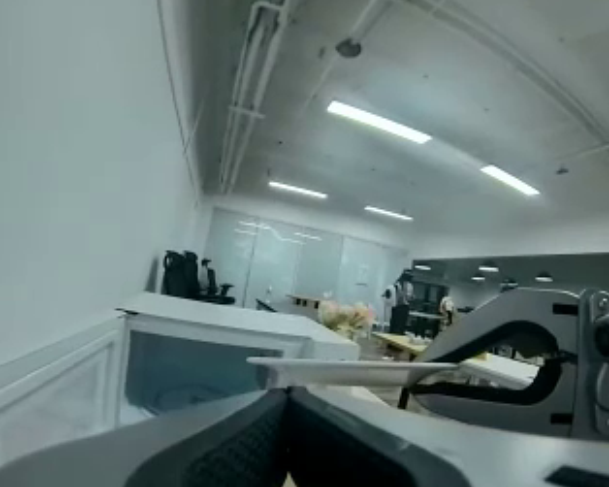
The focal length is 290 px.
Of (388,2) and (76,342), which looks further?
(388,2)

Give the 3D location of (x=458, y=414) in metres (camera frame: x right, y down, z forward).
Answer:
(0.097, 0.104, 0.155)

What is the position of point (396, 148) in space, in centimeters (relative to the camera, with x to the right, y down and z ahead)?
(149.7, -153.5, 456.2)

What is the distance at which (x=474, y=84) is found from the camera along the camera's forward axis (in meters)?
2.865

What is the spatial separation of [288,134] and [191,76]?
9.270ft

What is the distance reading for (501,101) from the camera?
9.835ft

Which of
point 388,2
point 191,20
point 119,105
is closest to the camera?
point 119,105

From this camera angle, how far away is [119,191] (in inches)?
45.86

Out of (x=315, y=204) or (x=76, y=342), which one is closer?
(x=76, y=342)

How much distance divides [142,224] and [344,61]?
272.6 cm

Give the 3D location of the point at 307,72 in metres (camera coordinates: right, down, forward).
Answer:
(0.060, -2.059, 3.259)

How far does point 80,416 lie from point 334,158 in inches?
210.28

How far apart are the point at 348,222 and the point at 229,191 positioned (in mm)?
2242

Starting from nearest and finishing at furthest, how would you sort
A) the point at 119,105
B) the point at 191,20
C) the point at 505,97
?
the point at 119,105
the point at 191,20
the point at 505,97

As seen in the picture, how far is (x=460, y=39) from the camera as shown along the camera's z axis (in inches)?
91.20

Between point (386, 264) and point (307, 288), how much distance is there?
63.06 inches

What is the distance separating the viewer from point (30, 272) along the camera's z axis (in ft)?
1.880

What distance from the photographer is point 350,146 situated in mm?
4781

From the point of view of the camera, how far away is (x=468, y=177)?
4876 mm

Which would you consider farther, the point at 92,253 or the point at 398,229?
the point at 398,229

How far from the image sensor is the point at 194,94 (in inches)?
92.54

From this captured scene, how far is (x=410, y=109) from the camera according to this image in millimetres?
3610

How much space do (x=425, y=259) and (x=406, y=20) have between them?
433.8 cm
